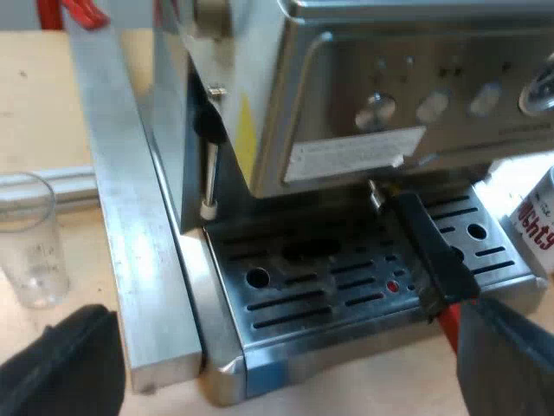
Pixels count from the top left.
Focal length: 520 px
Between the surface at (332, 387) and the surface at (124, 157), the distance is 27.6cm.
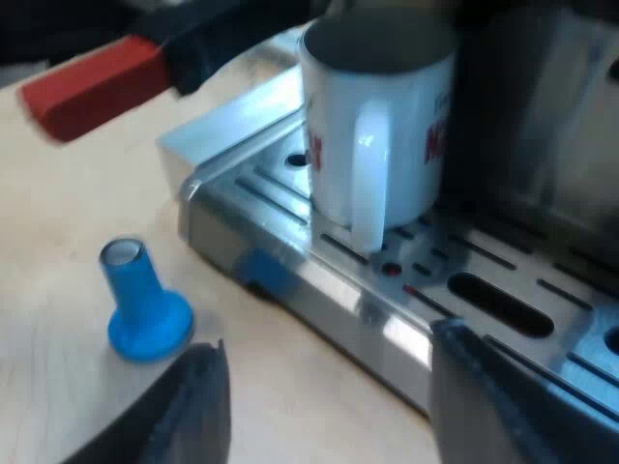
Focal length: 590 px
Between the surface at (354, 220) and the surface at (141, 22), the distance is 12.6cm.
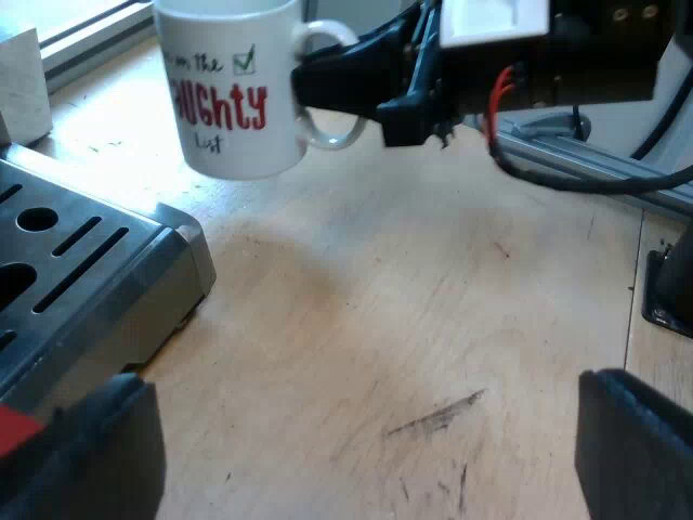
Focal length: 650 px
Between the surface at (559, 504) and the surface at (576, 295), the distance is 16.3cm.
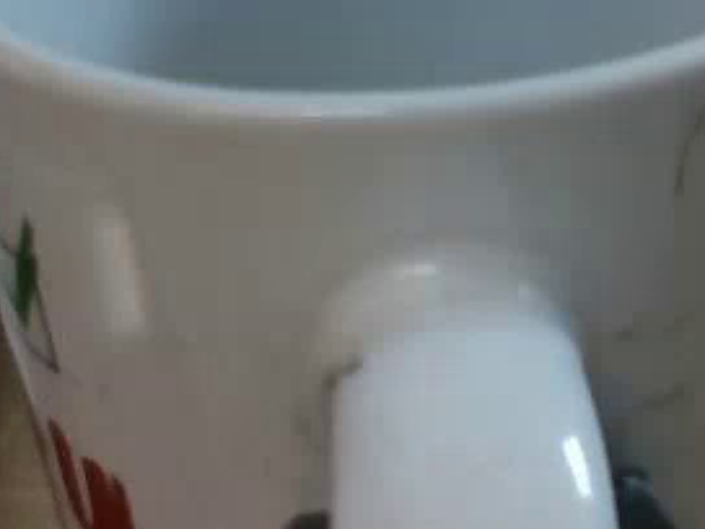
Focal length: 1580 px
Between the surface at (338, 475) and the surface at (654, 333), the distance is 3.5cm.
